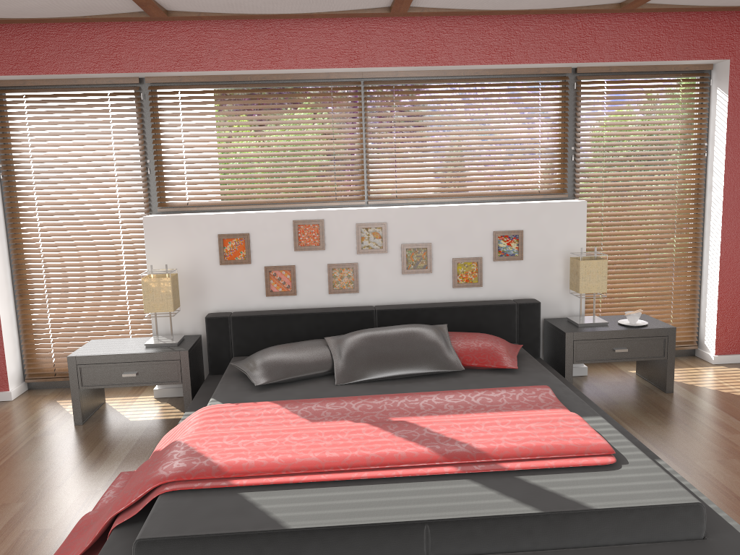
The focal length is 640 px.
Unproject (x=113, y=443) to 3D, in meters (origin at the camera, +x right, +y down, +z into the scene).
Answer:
(-1.41, 0.91, 3.53)

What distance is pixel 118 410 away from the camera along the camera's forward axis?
159 inches

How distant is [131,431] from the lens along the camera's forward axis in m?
3.69

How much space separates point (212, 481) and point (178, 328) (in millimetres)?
2053

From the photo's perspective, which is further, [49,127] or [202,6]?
[49,127]

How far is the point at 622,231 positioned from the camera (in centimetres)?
461

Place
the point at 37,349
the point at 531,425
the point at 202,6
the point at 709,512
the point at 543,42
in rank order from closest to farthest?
1. the point at 709,512
2. the point at 531,425
3. the point at 202,6
4. the point at 543,42
5. the point at 37,349

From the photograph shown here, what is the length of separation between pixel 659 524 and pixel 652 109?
3.32m

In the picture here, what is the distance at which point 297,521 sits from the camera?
2.07 metres

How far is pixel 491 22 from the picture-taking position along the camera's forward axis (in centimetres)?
414

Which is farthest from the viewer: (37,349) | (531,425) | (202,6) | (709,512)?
(37,349)

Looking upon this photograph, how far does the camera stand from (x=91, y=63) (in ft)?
13.2

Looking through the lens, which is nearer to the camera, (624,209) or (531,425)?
(531,425)

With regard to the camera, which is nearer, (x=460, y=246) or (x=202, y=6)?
(x=202, y=6)

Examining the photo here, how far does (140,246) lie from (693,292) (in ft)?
13.0

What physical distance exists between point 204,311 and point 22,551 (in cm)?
192

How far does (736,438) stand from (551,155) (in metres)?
2.15

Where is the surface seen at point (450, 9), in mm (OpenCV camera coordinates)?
(481, -1601, 3822)

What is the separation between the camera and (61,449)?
137 inches

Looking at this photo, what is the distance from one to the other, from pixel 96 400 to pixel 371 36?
2.90 m

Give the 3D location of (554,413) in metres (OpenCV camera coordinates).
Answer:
(0.80, 0.59, 2.79)

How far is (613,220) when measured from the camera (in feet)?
15.0

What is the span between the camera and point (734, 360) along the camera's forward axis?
4.59 metres
